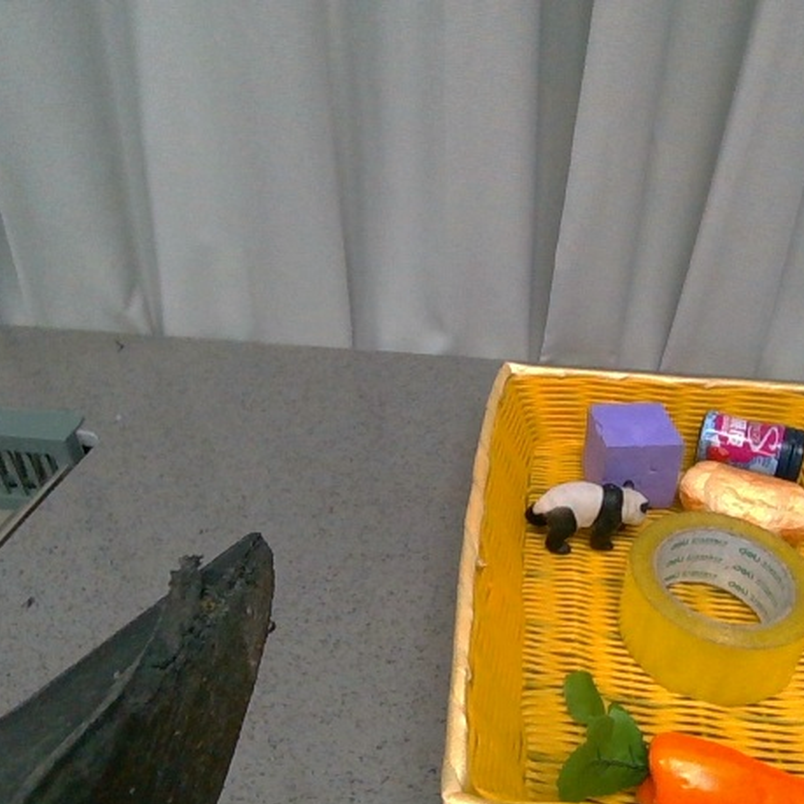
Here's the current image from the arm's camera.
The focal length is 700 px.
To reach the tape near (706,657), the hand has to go right.
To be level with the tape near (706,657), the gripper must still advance 18.4 centimeters.
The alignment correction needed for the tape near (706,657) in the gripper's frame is 10.5 centimeters to the right and 22.6 centimeters down.
